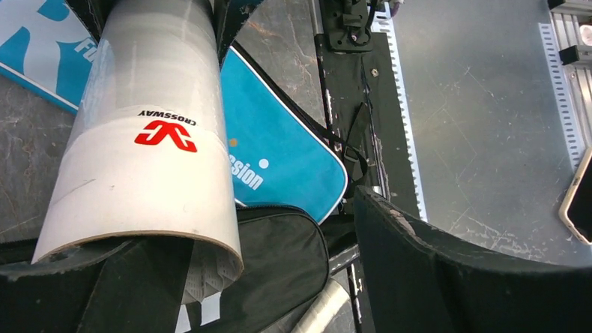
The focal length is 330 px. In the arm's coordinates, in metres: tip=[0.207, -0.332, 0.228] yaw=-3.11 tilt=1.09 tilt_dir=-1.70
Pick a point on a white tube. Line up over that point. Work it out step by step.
White tube: at (145, 182)
Where the gripper would land: (220, 207)
Offset right in the image ≈ -0.053 m
Offset up in the image ≈ 0.001 m
Image right, in the arm's axes = (cos(yaw), sin(yaw)) = (cos(-3.11), sin(-3.11)) = (-1.000, -0.032)
Image up, in the arm's axes = (-sin(yaw), cos(yaw)) = (0.032, -1.000)
Move = offset right × image right + offset up × image up = -0.053 × (-1.000, -0.032) + 0.001 × (0.032, -1.000) = (0.053, 0.001) m
Goal = tip + move = (0.207, -0.332) + (0.053, 0.001) = (0.260, -0.331) m
Distance to move = √(0.053² + 0.001²) = 0.053 m
Lined up before the move (within 0.02 m)? 0.053 ≥ 0.02, so no
